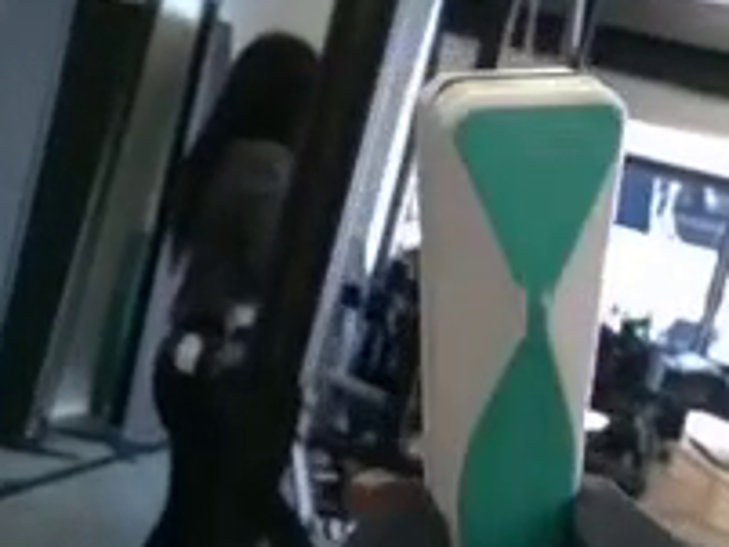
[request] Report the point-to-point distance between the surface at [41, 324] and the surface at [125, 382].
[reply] 0.65 m
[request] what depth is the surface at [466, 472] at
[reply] 0.10 m
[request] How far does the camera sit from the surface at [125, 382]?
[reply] 4.36 m
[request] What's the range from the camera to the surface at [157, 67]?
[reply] 4.07 m
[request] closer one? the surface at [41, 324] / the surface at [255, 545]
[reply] the surface at [255, 545]
